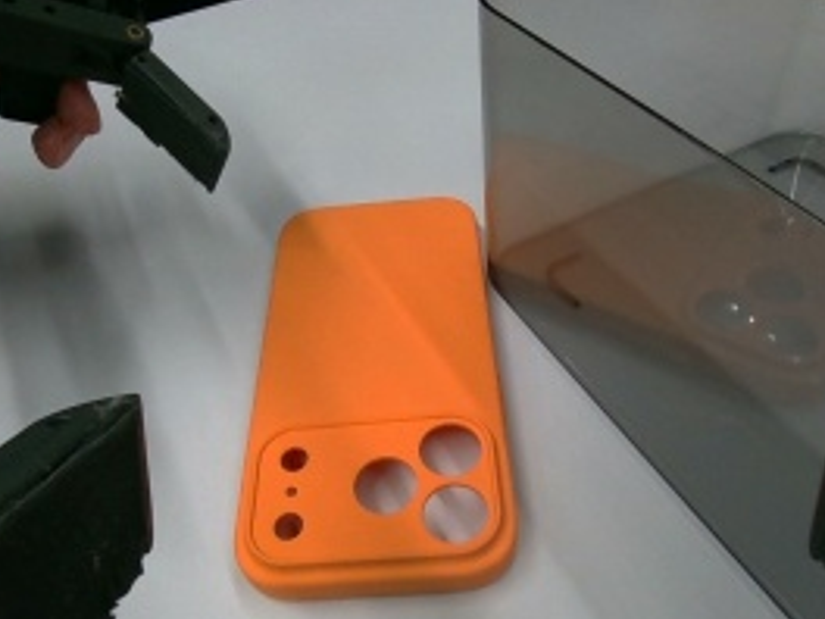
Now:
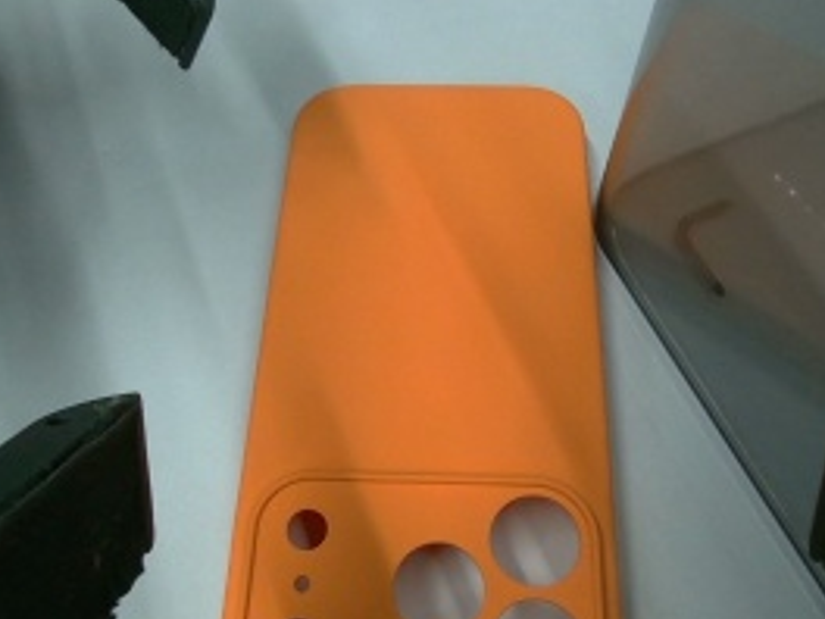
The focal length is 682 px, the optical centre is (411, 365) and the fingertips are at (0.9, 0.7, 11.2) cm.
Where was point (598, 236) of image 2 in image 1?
[491, 280]
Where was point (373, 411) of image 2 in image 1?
[337, 387]
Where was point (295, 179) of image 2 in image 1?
[280, 265]
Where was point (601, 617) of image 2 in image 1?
[498, 489]
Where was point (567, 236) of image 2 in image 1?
[466, 277]
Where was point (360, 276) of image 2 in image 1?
[327, 314]
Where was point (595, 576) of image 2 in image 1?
[492, 466]
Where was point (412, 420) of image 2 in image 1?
[363, 390]
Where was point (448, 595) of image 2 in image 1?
[393, 496]
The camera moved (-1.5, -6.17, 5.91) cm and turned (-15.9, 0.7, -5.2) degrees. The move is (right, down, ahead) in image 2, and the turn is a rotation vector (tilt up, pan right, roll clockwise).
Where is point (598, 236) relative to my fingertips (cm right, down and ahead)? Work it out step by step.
Same point in image 1: (491, 280)
Lens distortion: small
With the camera's turn undone = (491, 280) rotated by (15.9, -0.7, 5.2) degrees = (505, 84)
Disparity in y = 84 - 236 = -152 px
Pixels from centre = 84 - 365 = -281 px
Depth = (focal length * move down - pixels from centre * move ahead) / disparity = (682 * (-6.17) - (-281) * 5.91) / (-152) = (-4207.94 - (-1660.71)) / (-152) = -2547.23 / (-152) = 16.8 cm
Right of the camera = (x - centre x) * depth / focal length = (598 - 411) * 16.8 / 682 = 4.6 cm
Down from the camera = (y - centre y) * depth / focal length = (236 - 365) * 16.8 / 682 = -3.2 cm
Offset = (right, down, depth) - fingertips = (4.6, -3.2, 16.8) - (0.9, 0.7, 11.2) = (3.7, -3.9, 5.6) cm
Would closing now pinch that exact spot? no
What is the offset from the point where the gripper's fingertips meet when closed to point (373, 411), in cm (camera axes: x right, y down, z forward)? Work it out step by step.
Same point in image 1: (337, 387)
Lens distortion: small
With the camera's turn undone = (337, 387) rotated by (15.9, -0.7, 5.2) degrees = (333, 187)
Disparity in y = 187 - 411 = -224 px
Pixels from centre = 187 - 365 = -178 px
Depth = (focal length * move down - pixels from centre * move ahead) / disparity = (682 * (-6.17) - (-178) * 5.91) / (-224) = (-4207.94 - (-1051.98)) / (-224) = -3155.96 / (-224) = 14.1 cm
Right of the camera = (x - centre x) * depth / focal length = (373 - 411) * 14.1 / 682 = -0.8 cm
Down from the camera = (y - centre y) * depth / focal length = (411 - 365) * 14.1 / 682 = 1.0 cm
Offset = (right, down, depth) - fingertips = (-0.8, 1.0, 14.1) - (0.9, 0.7, 11.2) = (-1.7, 0.3, 2.9) cm
Would closing now pinch that exact spot? no
